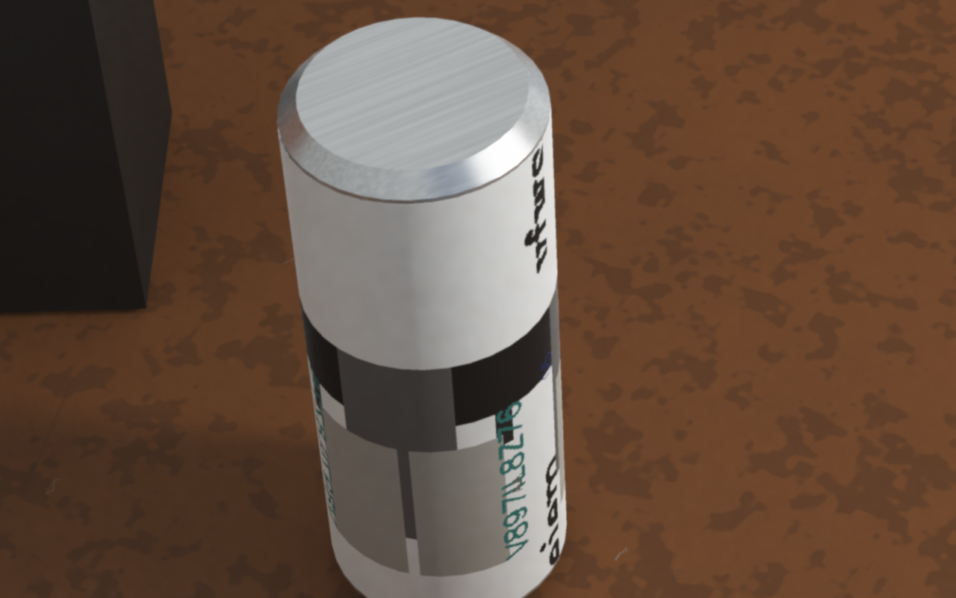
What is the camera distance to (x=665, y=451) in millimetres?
640

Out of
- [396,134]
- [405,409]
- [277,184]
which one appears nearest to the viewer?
[396,134]

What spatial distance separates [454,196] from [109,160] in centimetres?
15.4

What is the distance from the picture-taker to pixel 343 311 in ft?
1.774

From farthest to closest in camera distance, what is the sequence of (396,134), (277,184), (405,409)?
1. (277,184)
2. (405,409)
3. (396,134)

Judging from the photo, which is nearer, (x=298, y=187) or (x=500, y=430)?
(x=298, y=187)

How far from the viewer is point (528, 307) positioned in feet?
1.794

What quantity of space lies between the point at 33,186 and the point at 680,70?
18.5cm

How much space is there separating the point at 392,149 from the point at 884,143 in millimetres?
230

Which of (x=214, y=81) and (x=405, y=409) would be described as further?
(x=214, y=81)

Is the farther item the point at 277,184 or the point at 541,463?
the point at 277,184

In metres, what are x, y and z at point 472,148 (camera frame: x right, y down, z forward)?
(-0.001, -0.028, 0.516)

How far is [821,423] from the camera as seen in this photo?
0.643 meters

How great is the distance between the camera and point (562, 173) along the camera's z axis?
0.709 m

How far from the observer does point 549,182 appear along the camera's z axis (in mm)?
537

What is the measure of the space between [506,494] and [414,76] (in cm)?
9.8

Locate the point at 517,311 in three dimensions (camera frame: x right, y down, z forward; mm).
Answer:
(8, 2, 544)

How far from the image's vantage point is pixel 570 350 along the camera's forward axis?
0.664 m

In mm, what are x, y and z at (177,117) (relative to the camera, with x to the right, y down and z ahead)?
(-80, -48, 732)

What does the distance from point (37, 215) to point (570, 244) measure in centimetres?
13.3

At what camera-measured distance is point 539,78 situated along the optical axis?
534 millimetres

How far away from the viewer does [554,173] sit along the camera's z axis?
0.709 metres
